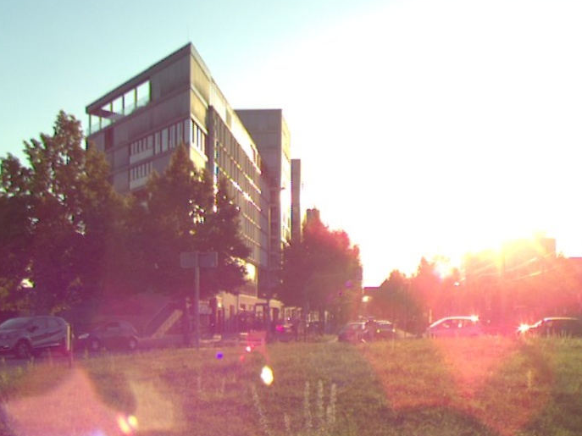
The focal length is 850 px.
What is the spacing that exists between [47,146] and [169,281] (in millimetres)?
11591

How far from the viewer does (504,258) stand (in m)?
56.9

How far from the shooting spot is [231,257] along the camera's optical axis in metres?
54.9

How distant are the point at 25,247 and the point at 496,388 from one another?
38362 millimetres

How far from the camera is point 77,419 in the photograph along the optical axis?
31.2ft

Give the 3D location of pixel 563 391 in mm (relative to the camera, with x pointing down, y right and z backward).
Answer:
(2240, 3625, -11007)

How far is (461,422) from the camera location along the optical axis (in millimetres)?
8961

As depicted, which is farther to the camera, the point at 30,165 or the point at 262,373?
the point at 30,165

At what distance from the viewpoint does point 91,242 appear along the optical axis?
46.4 meters

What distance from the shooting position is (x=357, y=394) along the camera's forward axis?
38.2 ft

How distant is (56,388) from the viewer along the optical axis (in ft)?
45.0

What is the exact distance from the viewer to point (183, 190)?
53.3 metres

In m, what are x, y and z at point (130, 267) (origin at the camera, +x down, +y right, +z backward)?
(2.77, -9.14, -48.28)

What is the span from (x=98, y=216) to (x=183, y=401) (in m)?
41.3

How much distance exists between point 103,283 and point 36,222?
500cm

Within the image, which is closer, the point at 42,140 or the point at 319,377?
the point at 319,377

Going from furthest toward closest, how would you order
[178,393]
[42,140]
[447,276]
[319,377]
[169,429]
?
[447,276] > [42,140] > [319,377] > [178,393] > [169,429]

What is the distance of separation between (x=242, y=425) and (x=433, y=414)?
216 cm

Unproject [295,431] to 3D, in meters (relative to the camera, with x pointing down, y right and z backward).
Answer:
(2.18, 0.04, -8.70)

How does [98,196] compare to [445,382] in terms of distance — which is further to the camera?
[98,196]

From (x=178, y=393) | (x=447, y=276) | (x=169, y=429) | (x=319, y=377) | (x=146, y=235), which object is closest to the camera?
(x=169, y=429)

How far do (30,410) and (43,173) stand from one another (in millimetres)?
41069

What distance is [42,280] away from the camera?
151 ft
